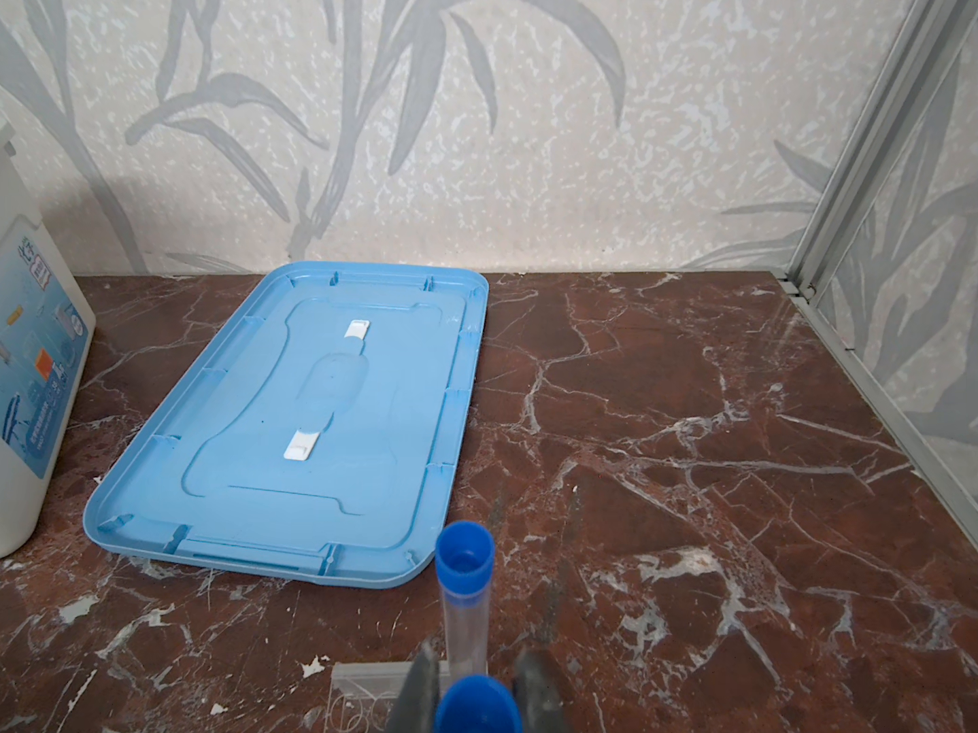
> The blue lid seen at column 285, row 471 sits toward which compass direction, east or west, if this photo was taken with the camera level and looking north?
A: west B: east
A
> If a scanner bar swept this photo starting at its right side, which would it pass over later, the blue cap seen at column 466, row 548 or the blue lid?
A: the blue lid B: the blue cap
A
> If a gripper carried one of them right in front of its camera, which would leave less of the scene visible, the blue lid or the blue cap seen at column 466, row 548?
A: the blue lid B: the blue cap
A
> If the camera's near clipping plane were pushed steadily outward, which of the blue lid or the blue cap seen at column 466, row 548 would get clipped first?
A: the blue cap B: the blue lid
A
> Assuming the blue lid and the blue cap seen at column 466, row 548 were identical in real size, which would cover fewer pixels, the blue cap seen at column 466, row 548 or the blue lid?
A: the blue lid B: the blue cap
A
